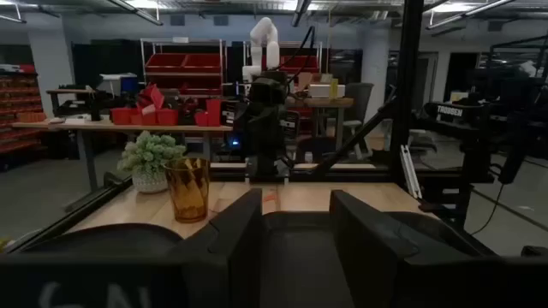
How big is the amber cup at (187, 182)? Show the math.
Actual size: about 12.7 cm
Edges: (187, 158), (187, 222)
Size in the image = 222 - 158 = 64 px
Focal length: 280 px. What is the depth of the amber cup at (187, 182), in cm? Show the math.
Depth = focal length * actual size / size in the image = 280 * 12.7 / 64 = 55.6 cm
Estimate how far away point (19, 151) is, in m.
3.90
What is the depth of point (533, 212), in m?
2.50
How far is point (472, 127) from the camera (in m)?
0.76
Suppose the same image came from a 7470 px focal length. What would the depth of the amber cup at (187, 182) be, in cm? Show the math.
Depth = focal length * actual size / size in the image = 7470 * 12.7 / 64 = 1482.3 cm
